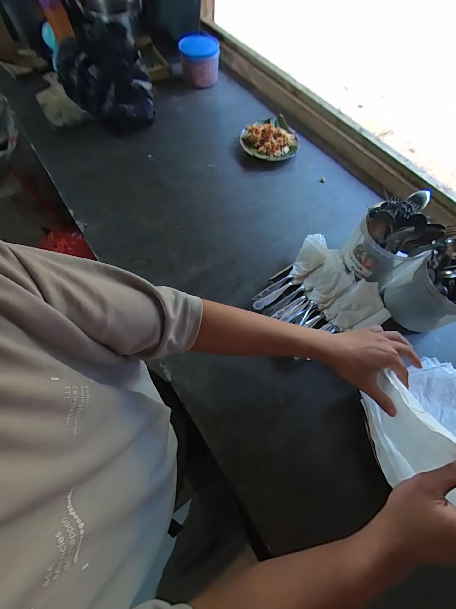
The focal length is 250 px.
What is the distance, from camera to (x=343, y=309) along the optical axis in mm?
546

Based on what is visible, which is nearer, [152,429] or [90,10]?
[152,429]

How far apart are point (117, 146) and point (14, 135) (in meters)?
0.991

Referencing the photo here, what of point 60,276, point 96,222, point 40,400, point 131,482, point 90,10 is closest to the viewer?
point 40,400

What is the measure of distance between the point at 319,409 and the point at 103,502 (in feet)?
1.262

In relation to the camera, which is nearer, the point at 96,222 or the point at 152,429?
the point at 152,429

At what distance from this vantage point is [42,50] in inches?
40.42

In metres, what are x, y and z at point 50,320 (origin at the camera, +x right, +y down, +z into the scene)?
(-0.155, 0.014, 0.219)

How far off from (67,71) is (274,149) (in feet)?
2.172

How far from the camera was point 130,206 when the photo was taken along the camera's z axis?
2.409 ft

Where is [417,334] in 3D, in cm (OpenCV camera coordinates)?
(42.3, 6.7, 56.0)

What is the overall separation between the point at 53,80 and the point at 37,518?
4.355ft

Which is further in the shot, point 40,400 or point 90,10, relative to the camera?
point 90,10

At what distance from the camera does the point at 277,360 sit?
516 mm

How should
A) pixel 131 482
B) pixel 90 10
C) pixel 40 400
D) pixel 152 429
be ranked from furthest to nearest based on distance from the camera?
pixel 90 10 > pixel 152 429 > pixel 131 482 > pixel 40 400

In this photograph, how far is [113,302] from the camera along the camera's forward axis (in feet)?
0.906

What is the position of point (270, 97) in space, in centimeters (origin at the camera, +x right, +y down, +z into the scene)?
(16.0, -78.8, 95.4)

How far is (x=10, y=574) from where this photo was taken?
166 millimetres

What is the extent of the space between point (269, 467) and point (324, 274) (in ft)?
1.319

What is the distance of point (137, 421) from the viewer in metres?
0.339

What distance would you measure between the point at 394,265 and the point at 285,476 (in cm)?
46.1

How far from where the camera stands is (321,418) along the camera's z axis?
1.568ft

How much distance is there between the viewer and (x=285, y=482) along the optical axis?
1.428 ft
